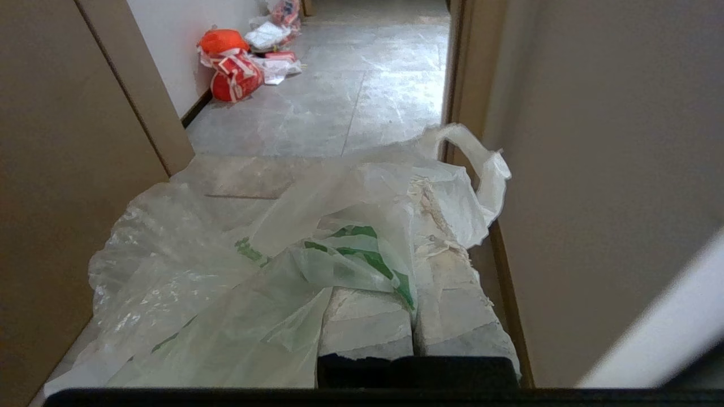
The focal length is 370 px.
Question: What depth does the camera see the spot at (x=412, y=21) at? Use cm.
Answer: 259.1 cm

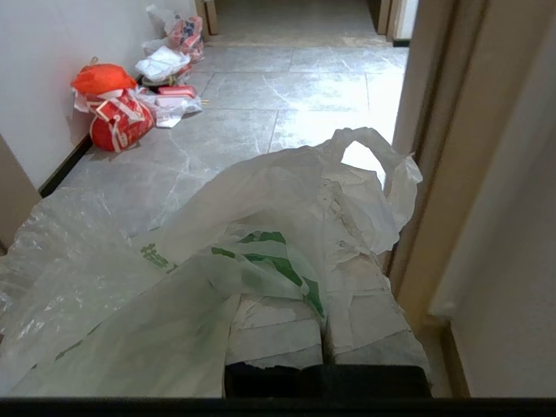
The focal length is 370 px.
Question: What depth does the camera see the spot at (x=379, y=63) at? Use cm.
Answer: 202.7 cm

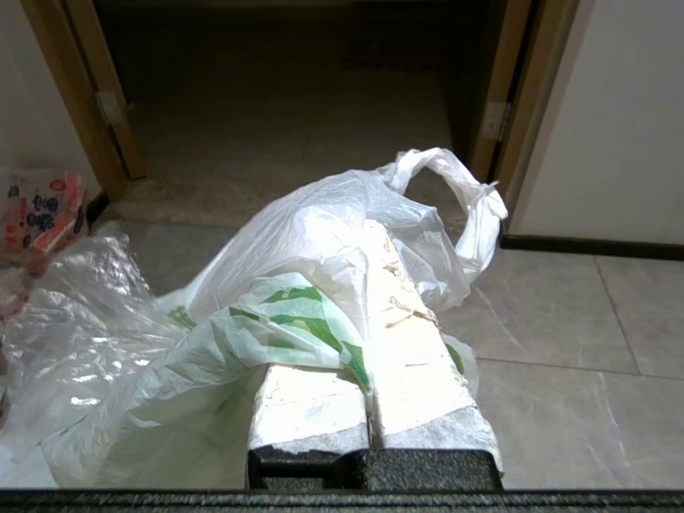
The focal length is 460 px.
Question: What depth does the camera see the spot at (x=303, y=85) at? Use cm.
Answer: 203.9 cm

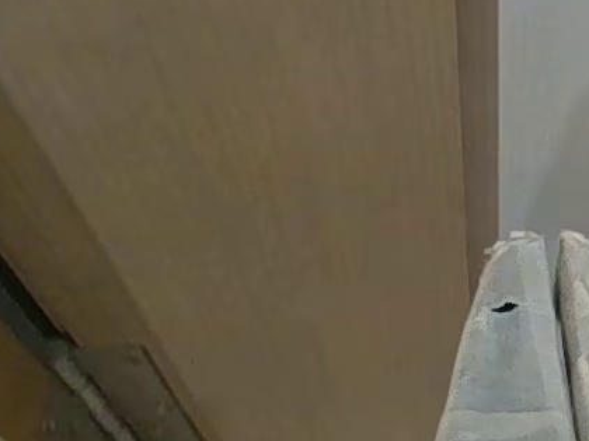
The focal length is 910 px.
Question: What depth does the camera see the spot at (x=240, y=371) at? Use cm.
Answer: 54.6 cm

